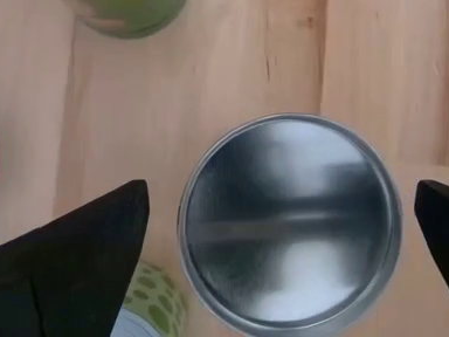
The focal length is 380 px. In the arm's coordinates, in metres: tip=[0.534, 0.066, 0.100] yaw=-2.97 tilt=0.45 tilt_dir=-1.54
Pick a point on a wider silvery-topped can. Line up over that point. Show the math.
Wider silvery-topped can: pixel (290, 218)
Spot straight below the gripper: (287, 192)
Gap right in the picture ≈ 0.001 m
Gap up in the picture ≈ -0.007 m
Picture right, in the arm's axes = (cos(yaw), sin(yaw)) = (cos(-2.97), sin(-2.97)) = (-0.985, -0.171)
Picture up, in the arm's axes = (-sin(yaw), cos(yaw)) = (0.171, -0.985)
Move = gap right × picture right + gap up × picture up = 0.001 × (-0.985, -0.171) + (-0.007) × (0.171, -0.985) = (-0.002, 0.007) m
Goal = tip + move = (0.534, 0.066) + (-0.002, 0.007) = (0.532, 0.073) m
Length of the move = √((-0.002)² + 0.007²) = 0.007 m
Lined up before the move (within 0.02 m)? 0.007 < 0.02, so yes
